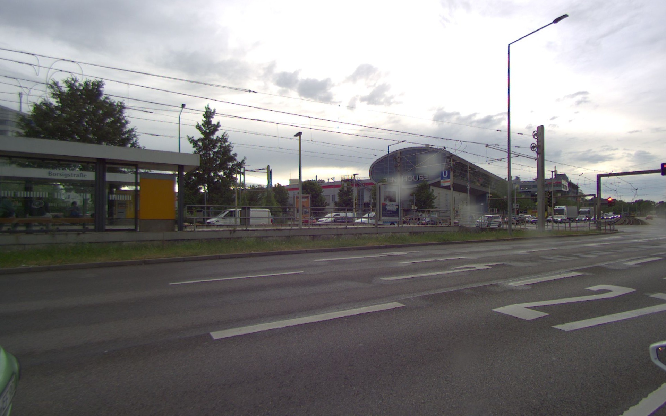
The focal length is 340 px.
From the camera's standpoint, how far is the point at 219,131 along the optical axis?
36656 mm

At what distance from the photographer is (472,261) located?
9.65 meters

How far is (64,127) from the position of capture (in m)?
26.8

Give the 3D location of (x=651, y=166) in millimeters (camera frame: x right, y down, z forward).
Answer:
(28068, -3777, 30340)

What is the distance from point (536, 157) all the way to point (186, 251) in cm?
2379

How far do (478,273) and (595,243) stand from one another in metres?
10.7

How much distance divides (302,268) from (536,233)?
17.8 metres

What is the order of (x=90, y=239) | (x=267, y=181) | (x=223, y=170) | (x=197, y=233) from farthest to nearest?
(x=267, y=181), (x=223, y=170), (x=197, y=233), (x=90, y=239)

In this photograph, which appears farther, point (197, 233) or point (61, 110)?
point (61, 110)

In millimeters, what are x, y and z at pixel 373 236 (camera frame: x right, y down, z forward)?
(1705, 1143, 15363)

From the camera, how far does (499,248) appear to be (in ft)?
42.9

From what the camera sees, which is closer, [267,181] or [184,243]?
[184,243]

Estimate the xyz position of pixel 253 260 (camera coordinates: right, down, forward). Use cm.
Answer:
(-229, 135, 953)

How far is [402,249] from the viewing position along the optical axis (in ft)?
41.0

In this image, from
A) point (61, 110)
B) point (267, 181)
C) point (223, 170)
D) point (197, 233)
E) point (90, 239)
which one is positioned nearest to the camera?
point (90, 239)

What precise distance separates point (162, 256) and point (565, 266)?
1097 centimetres

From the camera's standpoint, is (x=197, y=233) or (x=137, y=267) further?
(x=197, y=233)

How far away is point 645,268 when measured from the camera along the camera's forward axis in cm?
879

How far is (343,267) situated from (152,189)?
7628 mm

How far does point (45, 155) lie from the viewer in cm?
1089

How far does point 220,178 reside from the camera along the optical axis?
119 ft

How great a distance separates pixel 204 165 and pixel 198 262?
27.7 m

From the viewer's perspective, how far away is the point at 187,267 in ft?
27.7
